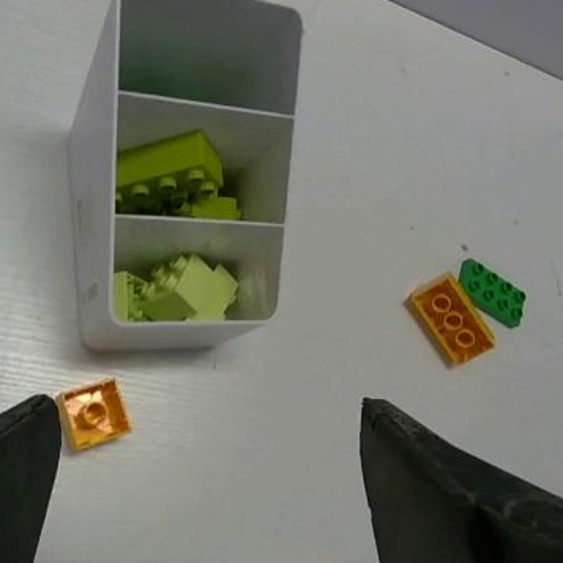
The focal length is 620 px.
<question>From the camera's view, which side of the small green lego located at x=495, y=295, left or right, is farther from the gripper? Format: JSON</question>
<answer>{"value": "right"}</answer>
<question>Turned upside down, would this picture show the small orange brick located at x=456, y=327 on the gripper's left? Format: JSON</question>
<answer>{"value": "yes"}</answer>
